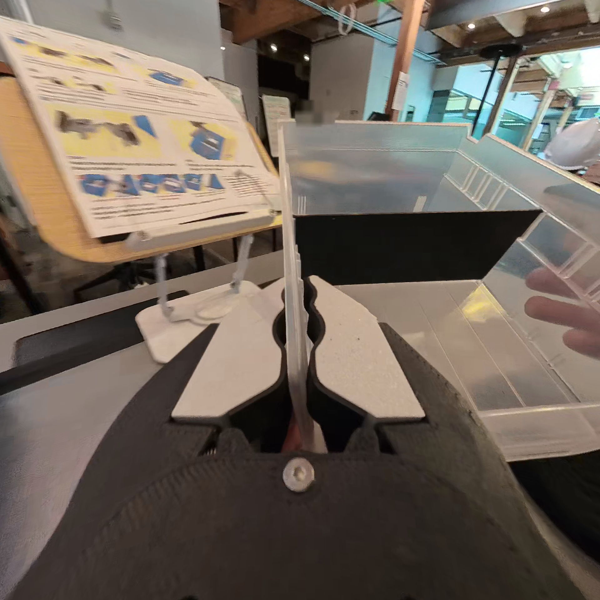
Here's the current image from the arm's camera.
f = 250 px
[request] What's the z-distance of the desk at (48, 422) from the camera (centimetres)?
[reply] 27.8 centimetres
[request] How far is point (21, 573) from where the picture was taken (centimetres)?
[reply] 18.4 centimetres
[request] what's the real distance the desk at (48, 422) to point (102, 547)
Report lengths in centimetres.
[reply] 35.5 centimetres
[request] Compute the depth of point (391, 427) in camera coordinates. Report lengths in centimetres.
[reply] 6.1 centimetres
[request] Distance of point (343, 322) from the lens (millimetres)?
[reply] 93 millimetres
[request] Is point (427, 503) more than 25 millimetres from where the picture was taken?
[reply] Yes
